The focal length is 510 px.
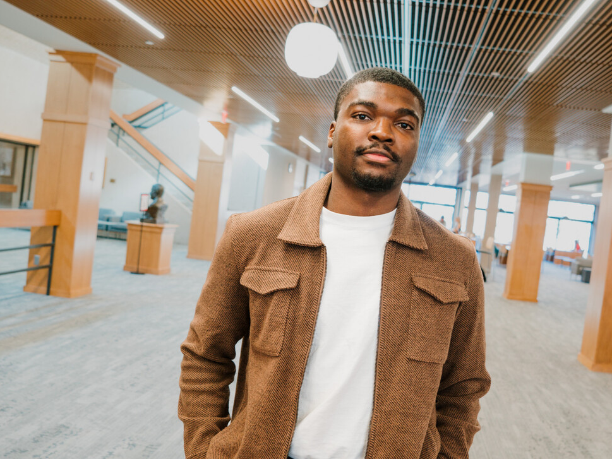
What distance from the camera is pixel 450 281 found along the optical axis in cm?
122

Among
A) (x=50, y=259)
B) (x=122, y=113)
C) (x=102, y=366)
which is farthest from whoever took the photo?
(x=122, y=113)

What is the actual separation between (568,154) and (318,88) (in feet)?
21.2

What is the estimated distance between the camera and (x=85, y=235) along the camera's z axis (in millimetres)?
6943

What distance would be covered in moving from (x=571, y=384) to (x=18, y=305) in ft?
21.0

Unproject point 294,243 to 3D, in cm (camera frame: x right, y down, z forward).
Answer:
(-3, 3, 118)

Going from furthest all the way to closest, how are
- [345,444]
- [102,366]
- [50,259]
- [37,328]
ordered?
[50,259] → [37,328] → [102,366] → [345,444]

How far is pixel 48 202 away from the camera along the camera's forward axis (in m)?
6.77

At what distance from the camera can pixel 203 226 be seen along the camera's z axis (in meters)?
12.0

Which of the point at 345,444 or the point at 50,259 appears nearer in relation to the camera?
the point at 345,444

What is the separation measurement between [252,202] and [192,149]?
3.61 m

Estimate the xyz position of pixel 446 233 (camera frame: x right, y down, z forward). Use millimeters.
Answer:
(364, 11, 1302)

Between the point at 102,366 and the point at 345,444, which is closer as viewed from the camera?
the point at 345,444

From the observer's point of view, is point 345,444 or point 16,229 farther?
point 16,229

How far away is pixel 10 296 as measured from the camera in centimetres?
643

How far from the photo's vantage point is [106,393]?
3.83 m

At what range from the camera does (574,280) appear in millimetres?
17647

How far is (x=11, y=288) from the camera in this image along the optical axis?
6.90m

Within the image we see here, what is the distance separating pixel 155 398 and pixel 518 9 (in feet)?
13.6

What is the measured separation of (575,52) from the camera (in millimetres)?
4679

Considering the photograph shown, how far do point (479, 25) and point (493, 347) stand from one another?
13.8ft

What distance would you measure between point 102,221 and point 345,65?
11.8 metres

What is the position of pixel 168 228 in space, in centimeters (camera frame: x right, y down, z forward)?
(-261, -1, 966)
